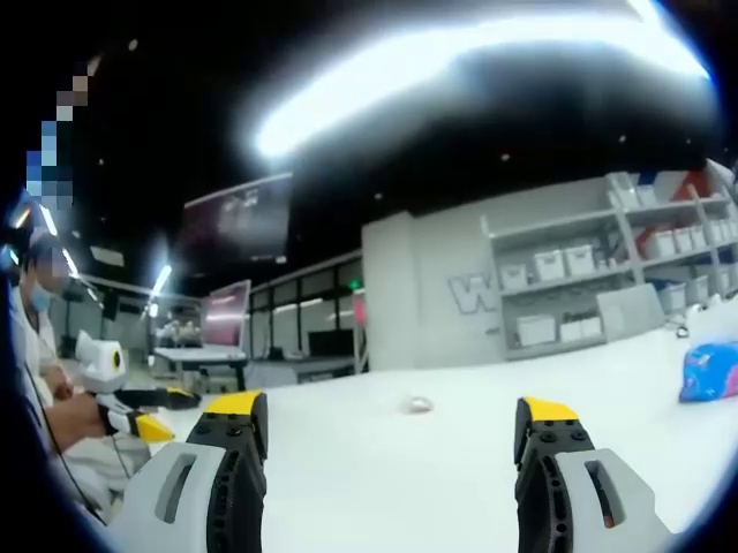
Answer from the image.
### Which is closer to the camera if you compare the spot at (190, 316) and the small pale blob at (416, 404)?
the small pale blob at (416, 404)

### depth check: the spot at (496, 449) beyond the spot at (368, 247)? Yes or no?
no

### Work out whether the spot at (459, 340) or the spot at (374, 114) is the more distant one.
the spot at (459, 340)

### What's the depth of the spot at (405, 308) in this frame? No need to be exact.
9 ft

